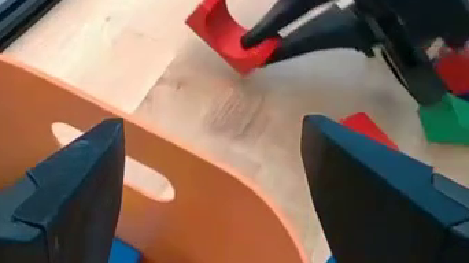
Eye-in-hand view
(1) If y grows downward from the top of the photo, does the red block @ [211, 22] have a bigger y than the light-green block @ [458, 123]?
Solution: No.
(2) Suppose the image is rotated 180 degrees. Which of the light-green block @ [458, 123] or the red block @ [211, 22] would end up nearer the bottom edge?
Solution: The red block.
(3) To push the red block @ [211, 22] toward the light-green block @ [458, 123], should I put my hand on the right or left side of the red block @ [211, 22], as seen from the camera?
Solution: Left.
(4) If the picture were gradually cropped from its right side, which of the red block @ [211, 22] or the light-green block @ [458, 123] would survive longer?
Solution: The red block.
